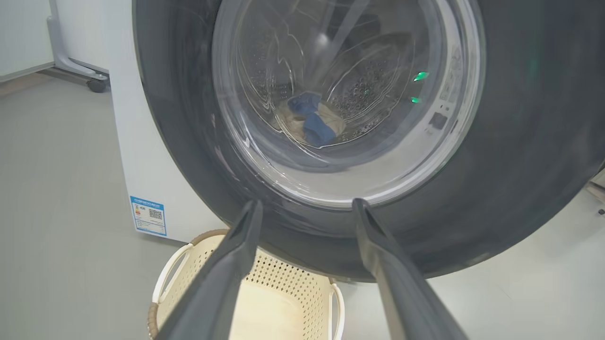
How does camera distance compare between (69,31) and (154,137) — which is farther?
(69,31)

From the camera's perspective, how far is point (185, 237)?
43.4 centimetres

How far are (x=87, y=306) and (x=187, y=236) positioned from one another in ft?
0.664

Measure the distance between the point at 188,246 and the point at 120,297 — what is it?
170 mm

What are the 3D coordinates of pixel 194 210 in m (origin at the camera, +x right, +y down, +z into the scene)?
(-0.181, 0.081, 0.390)

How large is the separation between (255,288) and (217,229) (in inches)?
6.66

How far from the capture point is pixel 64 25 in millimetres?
683

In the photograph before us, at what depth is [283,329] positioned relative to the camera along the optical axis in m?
0.450

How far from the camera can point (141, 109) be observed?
30.3cm

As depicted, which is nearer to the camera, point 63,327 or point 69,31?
point 63,327

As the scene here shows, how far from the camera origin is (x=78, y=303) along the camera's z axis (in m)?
0.377

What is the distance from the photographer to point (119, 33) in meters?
0.246

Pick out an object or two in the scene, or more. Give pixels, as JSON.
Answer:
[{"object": "clothes", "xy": [307, 120]}]

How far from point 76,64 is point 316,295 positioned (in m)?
1.044

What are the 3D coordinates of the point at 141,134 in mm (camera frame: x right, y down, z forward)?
(-228, -40, 323)

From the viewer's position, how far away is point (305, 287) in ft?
1.535

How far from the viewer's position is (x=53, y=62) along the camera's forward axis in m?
0.733
